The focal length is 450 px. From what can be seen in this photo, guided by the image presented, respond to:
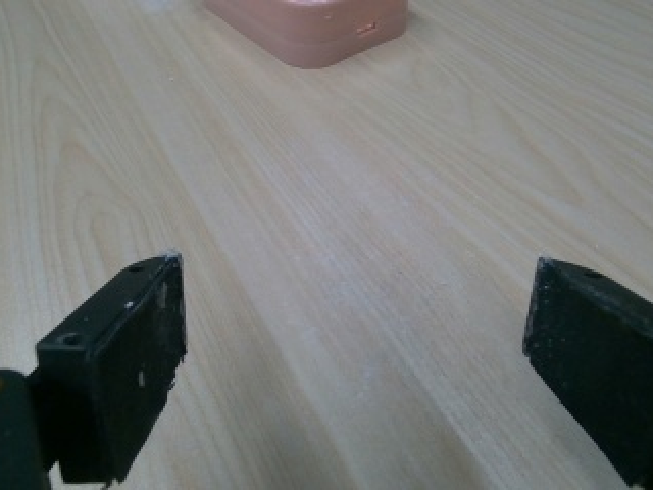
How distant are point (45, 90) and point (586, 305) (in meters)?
0.253

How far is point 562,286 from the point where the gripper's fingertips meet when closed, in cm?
4.9

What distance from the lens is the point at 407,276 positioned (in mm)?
156

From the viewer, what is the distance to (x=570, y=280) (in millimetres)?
81

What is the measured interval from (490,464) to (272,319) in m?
0.075

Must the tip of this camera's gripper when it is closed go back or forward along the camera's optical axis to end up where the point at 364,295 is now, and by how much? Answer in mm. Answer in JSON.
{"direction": "forward", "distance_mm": 38}

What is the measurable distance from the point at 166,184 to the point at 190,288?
2.11 inches

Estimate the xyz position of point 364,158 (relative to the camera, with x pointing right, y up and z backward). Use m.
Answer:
(0.016, 0.037, -0.192)

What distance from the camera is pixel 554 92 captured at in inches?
8.75

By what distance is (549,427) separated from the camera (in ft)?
0.410

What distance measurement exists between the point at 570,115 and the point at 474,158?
59 mm

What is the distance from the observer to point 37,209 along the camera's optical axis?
0.173 meters

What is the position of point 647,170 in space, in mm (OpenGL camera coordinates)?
(134, 31, -189)

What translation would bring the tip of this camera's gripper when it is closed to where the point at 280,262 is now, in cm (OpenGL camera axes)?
(-2.1, 0.0, -4.6)

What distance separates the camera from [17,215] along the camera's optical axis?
0.171 m

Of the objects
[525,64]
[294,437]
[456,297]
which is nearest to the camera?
[294,437]

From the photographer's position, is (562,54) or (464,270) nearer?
(464,270)

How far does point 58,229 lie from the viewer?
6.57 inches

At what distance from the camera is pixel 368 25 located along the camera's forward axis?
0.781 feet

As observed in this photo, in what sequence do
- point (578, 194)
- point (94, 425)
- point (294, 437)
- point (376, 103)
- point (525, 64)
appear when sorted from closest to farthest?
1. point (94, 425)
2. point (294, 437)
3. point (578, 194)
4. point (376, 103)
5. point (525, 64)

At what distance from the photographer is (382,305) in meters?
0.148

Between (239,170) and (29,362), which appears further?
(239,170)

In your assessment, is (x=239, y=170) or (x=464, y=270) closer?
(x=464, y=270)

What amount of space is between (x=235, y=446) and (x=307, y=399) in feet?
0.077

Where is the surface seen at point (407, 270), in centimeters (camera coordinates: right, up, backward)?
(2.8, -0.9, -15.7)

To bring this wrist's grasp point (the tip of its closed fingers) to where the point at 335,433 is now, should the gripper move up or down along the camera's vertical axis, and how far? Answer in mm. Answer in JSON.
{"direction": "down", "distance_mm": 46}

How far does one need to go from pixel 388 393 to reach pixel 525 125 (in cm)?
14.4
